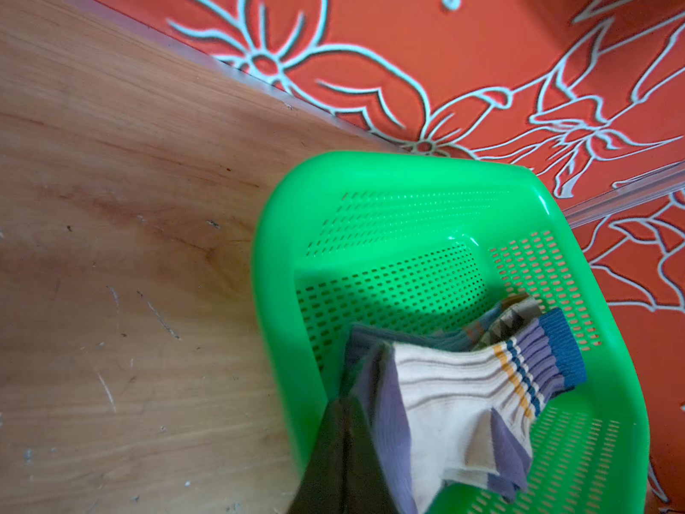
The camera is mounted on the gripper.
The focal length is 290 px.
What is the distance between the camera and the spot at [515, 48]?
~286 mm.
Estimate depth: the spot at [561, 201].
~598 mm.
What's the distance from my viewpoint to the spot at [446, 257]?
~302 mm.
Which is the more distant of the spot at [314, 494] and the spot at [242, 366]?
The spot at [242, 366].
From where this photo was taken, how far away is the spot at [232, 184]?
~214 mm.
